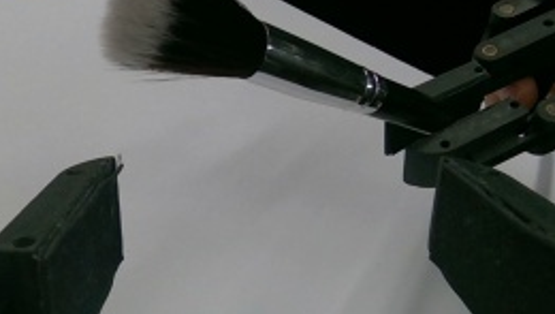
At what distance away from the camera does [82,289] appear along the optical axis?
0.08 m

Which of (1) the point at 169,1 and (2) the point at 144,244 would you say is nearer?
(1) the point at 169,1

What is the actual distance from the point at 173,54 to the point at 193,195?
0.632 ft

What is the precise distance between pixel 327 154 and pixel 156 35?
0.27 meters

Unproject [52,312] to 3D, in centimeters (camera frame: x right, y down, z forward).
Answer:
(-3.4, 2.3, 6.5)

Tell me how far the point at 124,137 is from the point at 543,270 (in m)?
0.26

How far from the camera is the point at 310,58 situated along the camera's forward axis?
0.11 meters

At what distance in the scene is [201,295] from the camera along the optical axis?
0.22 meters

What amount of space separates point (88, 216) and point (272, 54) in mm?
50

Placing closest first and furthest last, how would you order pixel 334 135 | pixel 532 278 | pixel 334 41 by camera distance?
pixel 532 278 < pixel 334 135 < pixel 334 41

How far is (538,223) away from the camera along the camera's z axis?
7.7 cm

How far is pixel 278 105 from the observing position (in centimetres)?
37.1

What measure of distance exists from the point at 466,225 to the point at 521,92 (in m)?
0.12

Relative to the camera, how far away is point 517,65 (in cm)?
18.2

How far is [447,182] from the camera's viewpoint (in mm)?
96

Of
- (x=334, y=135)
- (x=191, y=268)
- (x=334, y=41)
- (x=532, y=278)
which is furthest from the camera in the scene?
(x=334, y=41)

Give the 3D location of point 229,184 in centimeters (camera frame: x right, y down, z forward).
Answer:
(-3.0, 1.7, 28.5)

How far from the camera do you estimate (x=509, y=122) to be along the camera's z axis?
0.515 ft

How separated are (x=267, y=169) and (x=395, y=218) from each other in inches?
3.50

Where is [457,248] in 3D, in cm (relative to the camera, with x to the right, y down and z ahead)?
(3.5, 1.8, 9.4)

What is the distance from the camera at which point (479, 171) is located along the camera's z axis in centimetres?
9.4

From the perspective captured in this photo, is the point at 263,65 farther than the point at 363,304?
No

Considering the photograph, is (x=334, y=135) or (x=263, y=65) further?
(x=334, y=135)
